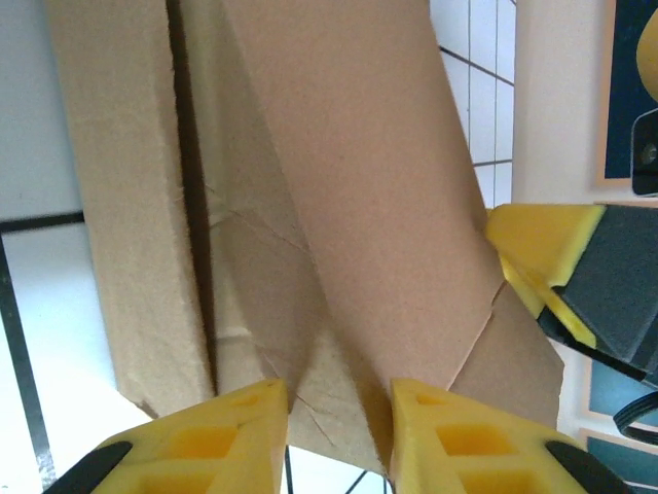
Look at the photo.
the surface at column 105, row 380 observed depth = 0.13m
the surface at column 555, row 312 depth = 0.16m
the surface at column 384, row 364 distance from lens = 0.10m
